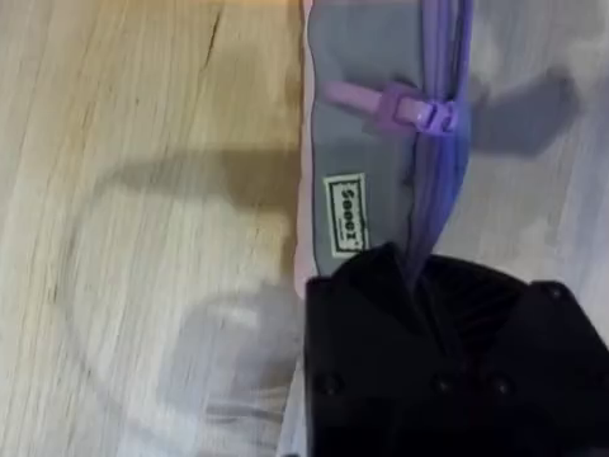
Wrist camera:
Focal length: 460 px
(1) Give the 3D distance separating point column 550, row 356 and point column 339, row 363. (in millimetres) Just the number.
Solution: 61
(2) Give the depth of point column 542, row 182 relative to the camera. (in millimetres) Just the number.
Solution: 284
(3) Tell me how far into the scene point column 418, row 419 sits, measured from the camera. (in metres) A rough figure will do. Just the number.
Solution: 0.11
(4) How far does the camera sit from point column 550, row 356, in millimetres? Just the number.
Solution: 134
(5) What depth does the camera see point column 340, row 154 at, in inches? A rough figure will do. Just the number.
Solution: 8
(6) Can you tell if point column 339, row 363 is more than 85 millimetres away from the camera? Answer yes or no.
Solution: Yes
